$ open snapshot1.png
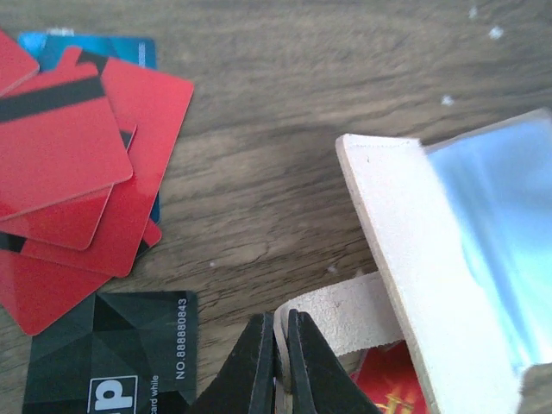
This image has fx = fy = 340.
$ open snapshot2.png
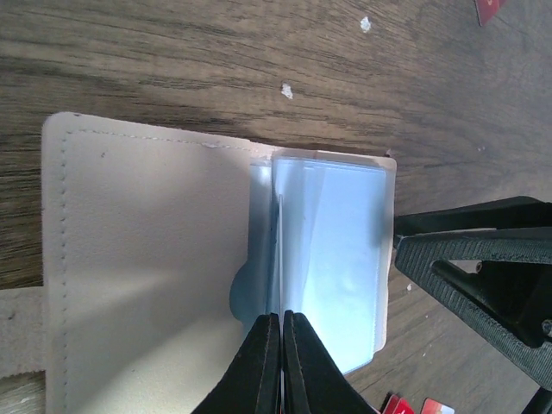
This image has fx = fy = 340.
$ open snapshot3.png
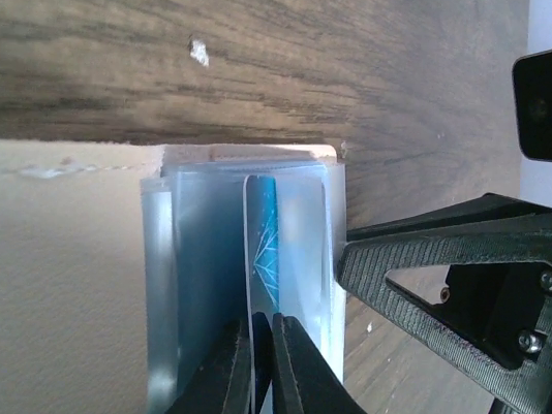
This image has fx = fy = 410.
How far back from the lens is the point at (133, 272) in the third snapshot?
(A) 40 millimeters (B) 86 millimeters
(B) 86 millimeters
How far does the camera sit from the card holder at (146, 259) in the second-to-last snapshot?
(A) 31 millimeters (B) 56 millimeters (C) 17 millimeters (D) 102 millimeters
(D) 102 millimeters
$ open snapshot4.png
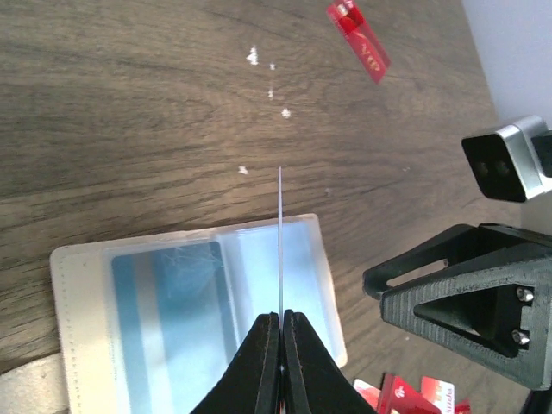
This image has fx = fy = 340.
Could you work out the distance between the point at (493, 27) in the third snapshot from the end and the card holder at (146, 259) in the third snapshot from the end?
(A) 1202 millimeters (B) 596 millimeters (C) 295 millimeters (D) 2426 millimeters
(C) 295 millimeters
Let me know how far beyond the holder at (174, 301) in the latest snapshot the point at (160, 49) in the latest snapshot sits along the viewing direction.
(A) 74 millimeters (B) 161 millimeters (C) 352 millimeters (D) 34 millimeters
(D) 34 millimeters
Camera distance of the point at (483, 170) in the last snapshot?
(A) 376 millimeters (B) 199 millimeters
(B) 199 millimeters
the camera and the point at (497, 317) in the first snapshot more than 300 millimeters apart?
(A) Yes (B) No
(B) No
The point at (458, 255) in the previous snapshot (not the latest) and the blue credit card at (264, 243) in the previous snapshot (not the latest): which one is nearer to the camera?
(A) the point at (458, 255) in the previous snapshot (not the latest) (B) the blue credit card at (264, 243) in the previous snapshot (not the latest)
(B) the blue credit card at (264, 243) in the previous snapshot (not the latest)
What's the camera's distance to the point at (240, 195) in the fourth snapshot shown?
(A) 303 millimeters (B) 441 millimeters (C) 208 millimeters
(C) 208 millimeters
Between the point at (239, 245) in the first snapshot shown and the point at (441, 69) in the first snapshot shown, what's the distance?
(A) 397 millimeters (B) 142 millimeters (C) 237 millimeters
(B) 142 millimeters
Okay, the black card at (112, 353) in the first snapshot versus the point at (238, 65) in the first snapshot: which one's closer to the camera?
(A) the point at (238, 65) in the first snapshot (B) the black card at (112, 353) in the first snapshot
(B) the black card at (112, 353) in the first snapshot
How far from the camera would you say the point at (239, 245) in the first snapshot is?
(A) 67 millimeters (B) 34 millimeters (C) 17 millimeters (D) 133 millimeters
(D) 133 millimeters
